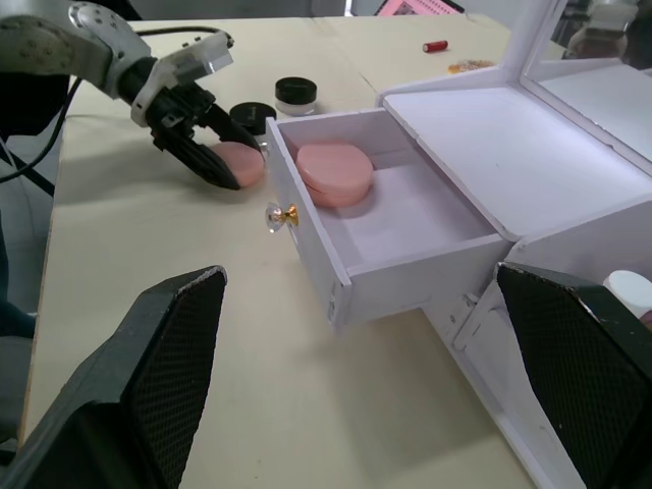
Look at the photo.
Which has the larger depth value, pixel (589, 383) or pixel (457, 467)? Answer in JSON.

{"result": "pixel (457, 467)"}

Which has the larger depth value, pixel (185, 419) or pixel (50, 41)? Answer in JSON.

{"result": "pixel (50, 41)"}

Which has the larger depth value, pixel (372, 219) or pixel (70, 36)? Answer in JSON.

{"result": "pixel (70, 36)"}

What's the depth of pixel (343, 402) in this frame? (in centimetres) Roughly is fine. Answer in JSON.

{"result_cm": 26}

